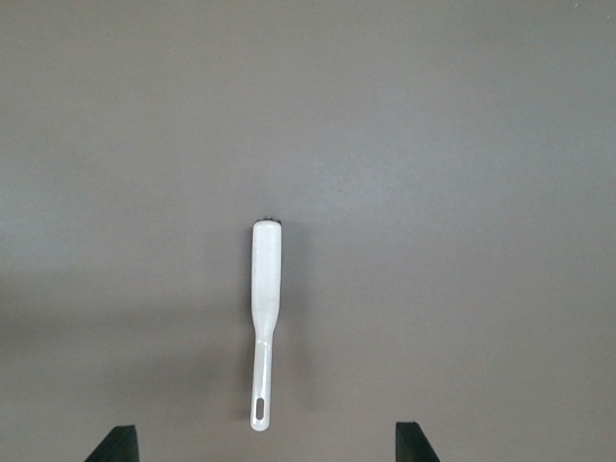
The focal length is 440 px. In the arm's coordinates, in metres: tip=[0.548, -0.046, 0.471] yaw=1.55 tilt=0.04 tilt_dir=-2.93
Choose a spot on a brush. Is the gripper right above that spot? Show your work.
Brush: pixel (264, 315)
Spot straight below the gripper: (289, 289)
Error right in the picture ≈ -0.031 m
Error up in the picture ≈ -0.027 m
Picture right, in the arm's axes = (cos(yaw), sin(yaw)) = (cos(1.55), sin(1.55)) = (0.021, 1.000)
Picture up, in the arm's axes = (-sin(yaw), cos(yaw)) = (-1.000, 0.021)
Move = error right · picture right + error up · picture up = -0.031 · (0.021, 1.000) + (-0.027) · (-1.000, 0.021) = (0.026, -0.032) m
New position = tip + move = (0.548, -0.046) + (0.026, -0.032) = (0.574, -0.078) m
Length of the move = √(0.026² + (-0.032)²) = 0.041 m
Lined up (within 0.02 m)? 0.041 ≥ 0.02, so no
